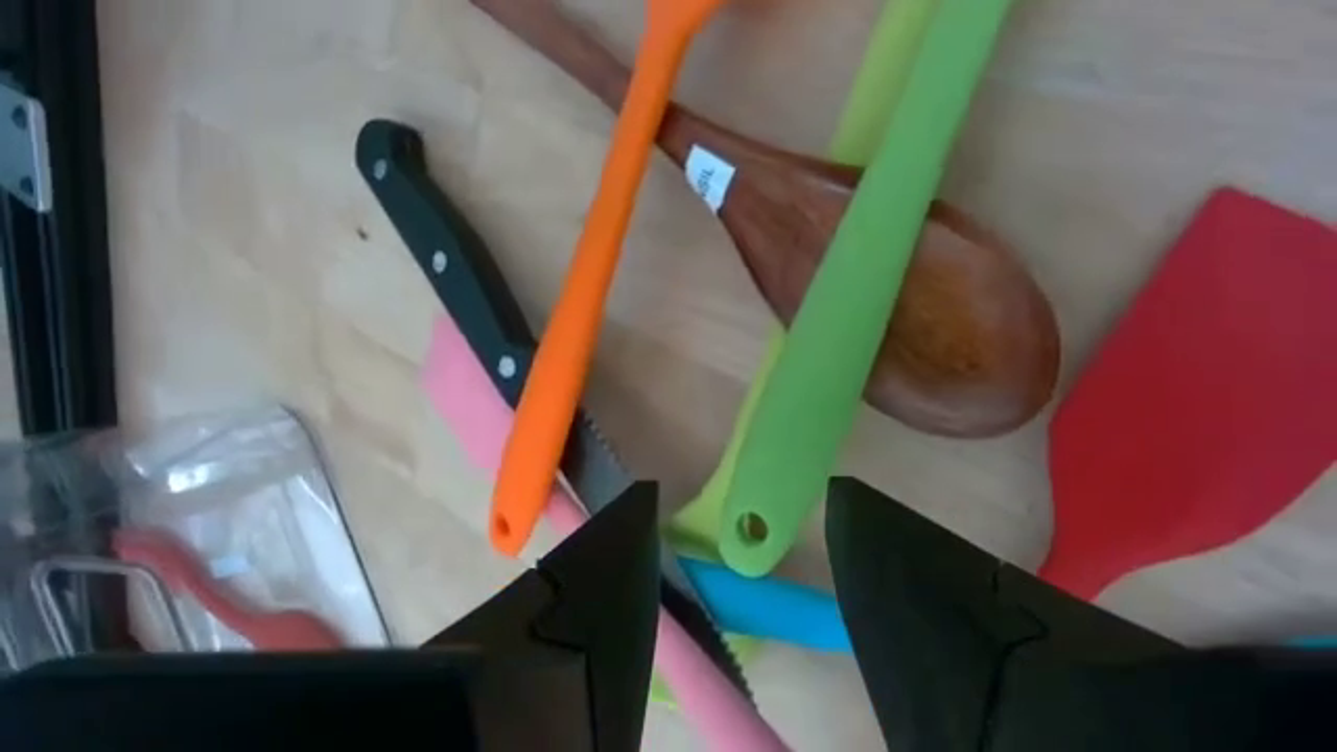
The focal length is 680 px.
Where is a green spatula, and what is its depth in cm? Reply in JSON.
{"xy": [790, 445], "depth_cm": 12.5}
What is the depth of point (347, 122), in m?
0.225
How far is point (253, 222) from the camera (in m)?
0.266
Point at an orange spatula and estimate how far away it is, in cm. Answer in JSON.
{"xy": [554, 385], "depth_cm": 16.6}
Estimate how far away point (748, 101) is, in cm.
15.4
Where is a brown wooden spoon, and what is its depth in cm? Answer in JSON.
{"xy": [964, 377], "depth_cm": 12.3}
